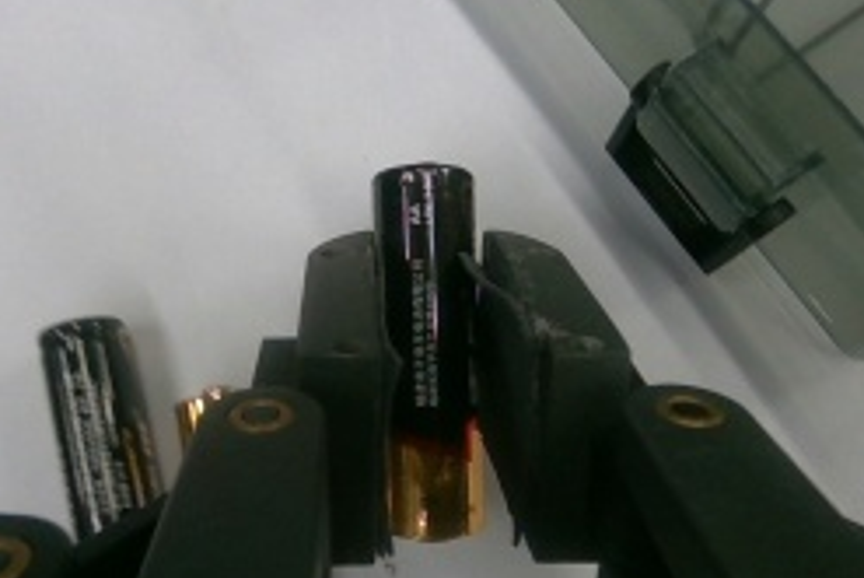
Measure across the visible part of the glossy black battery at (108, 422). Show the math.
Actual size: about 1.3 cm
Edges: (59, 432), (144, 415)
Apparent size = sqrt((144 - 59)^2 + (432 - 415)^2) = 87 px
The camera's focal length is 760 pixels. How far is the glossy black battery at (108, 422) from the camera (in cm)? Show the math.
Distance from the camera = focal length * actual size / apparent size = 760 * 1.3 / 87 = 11.4 cm
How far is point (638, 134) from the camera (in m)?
0.11
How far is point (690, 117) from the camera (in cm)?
9.8
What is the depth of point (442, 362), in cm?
10.1
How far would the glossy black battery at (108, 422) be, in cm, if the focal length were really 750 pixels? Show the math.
Distance from the camera = focal length * actual size / apparent size = 750 * 1.3 / 87 = 11.2 cm
